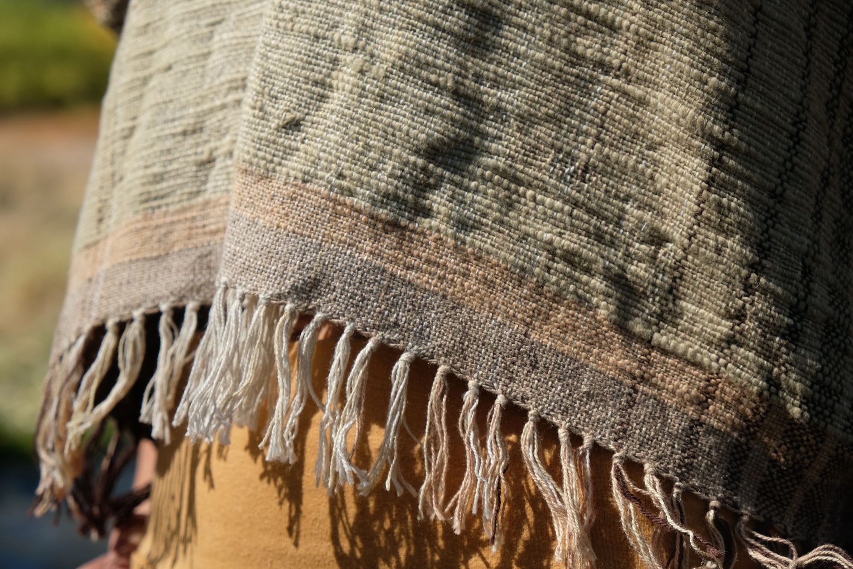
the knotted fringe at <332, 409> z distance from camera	54.6 centimeters.
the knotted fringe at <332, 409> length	8.0 centimeters.
